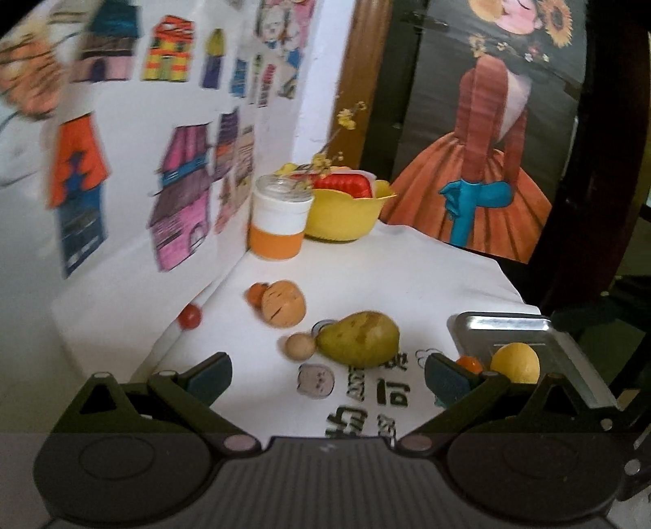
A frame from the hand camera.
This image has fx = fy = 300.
A robot reported the orange-and-white jar as the less distant object compared with the yellow fruit at pixel [516, 360]. Was that report accurate?
no
A robot must reject the incorrect claim about distance to the camera. Which does it reject: the yellow fruit at pixel [516, 360] is nearer or the orange-and-white jar is nearer?
the orange-and-white jar is nearer
Which way would a fan aimed from the orange-and-white jar at the yellow fruit at pixel [516, 360] push the air, left or right as seen by the camera?
right
Treating the image as a 2D array with row 0 at the bottom, is the orange-and-white jar in a lower-numbered row than the yellow fruit at pixel [516, 360]?
no
With sorted(objs, key=lambda o: o.x), would the metal tray at pixel [480, 333] appear after or before a detection at the image's centre column?
after
To make space for a caption beside the orange-and-white jar, away from the yellow fruit at pixel [516, 360], should the image be padded on the left or right edge?
left
